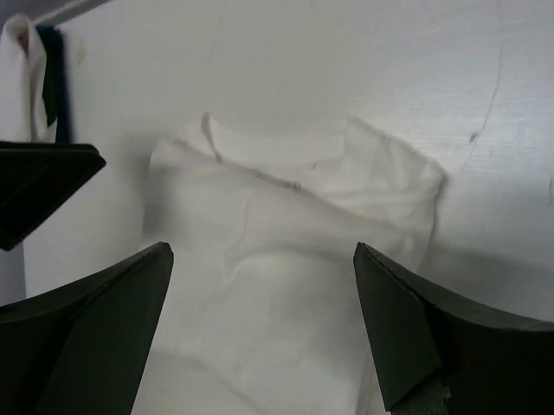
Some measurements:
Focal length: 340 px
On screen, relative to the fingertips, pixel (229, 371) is lower.
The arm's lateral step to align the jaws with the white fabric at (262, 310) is 0.8 centimetres left.
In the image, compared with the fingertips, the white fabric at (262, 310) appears lower.
